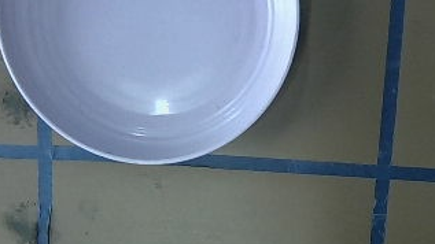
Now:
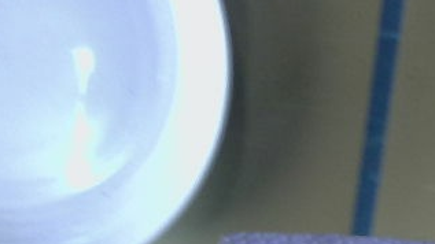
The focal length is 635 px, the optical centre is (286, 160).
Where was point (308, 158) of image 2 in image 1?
[349, 79]
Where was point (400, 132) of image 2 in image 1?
[409, 59]
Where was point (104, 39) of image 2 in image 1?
[221, 5]
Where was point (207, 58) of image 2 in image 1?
[285, 9]
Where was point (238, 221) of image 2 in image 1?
[305, 124]
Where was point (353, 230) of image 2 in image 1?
[381, 128]
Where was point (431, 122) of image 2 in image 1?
[429, 51]
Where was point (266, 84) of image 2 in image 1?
[321, 30]
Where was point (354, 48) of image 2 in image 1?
[375, 5]
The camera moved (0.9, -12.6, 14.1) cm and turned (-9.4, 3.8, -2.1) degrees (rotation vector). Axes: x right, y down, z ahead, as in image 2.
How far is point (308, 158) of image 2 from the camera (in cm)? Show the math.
In image 1: (349, 79)
Lens distortion: small
Corrected for the turn = (349, 79) rotated by (9.4, -3.8, 2.1) degrees = (313, -28)
Disparity in y = -28 - 158 = -186 px
Pixels from centre = -28 - 160 = -188 px
Depth = (focal length × move down - pixels from centre × move ahead) / disparity = (635 × (-12.6) - (-188) × 14.1) / (-186) = (-8001 - (-2650.8)) / (-186) = -5350.2 / (-186) = 28.8 cm
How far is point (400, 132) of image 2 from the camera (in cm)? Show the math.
In image 1: (409, 59)
Lens distortion: small
Corrected for the turn = (409, 59) rotated by (9.4, -3.8, 2.1) degrees = (375, -46)
Disparity in y = -46 - 132 = -178 px
Pixels from centre = -46 - 160 = -206 px
Depth = (focal length × move down - pixels from centre × move ahead) / disparity = (635 × (-12.6) - (-206) × 14.1) / (-178) = (-8001 - (-2904.6)) / (-178) = -5096.4 / (-178) = 28.6 cm
